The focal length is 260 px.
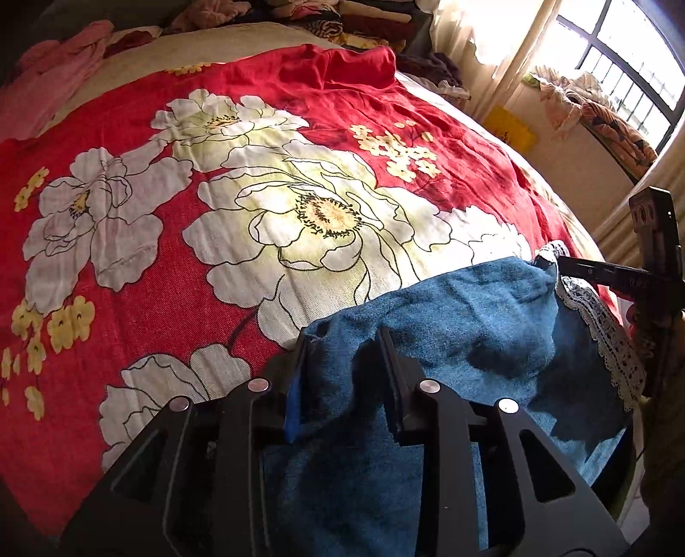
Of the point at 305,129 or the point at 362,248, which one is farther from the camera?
the point at 305,129

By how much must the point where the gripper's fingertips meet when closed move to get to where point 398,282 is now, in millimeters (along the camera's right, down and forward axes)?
(33, -30, 18)

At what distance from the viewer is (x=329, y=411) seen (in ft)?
0.312

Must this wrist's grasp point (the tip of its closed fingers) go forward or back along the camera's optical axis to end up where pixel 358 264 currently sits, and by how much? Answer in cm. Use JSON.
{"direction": "forward", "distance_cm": 2.0}

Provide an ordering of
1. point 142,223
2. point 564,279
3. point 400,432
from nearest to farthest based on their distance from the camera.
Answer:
point 400,432 < point 142,223 < point 564,279

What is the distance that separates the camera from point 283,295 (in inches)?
5.07

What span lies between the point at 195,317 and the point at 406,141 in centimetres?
26.7

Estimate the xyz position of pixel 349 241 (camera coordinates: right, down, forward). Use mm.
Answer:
(5, -20, 160)

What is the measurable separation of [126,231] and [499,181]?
340 millimetres

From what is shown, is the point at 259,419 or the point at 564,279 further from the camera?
the point at 564,279

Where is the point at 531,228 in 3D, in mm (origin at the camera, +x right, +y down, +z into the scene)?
(202, -48, 225)

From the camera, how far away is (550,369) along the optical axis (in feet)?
0.384

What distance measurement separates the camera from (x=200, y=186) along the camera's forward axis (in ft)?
0.494

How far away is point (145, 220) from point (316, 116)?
0.203 m

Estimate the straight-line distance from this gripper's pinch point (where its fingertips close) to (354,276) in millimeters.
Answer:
37

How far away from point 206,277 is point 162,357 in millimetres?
47

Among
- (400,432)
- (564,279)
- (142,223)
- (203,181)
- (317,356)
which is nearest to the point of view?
(400,432)

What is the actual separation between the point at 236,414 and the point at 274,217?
11.9cm

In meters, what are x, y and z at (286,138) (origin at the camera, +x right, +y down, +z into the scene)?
(-0.048, -0.117, 0.205)

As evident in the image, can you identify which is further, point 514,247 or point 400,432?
point 514,247

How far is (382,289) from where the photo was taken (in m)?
0.143

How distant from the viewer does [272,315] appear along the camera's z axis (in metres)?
0.122

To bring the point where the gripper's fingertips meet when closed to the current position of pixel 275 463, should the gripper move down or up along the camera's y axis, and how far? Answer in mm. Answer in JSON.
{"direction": "down", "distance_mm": 39}

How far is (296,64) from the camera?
0.914ft

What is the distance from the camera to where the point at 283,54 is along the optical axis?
264 mm

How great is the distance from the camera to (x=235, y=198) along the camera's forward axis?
15.3 cm

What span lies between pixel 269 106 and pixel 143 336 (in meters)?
0.257
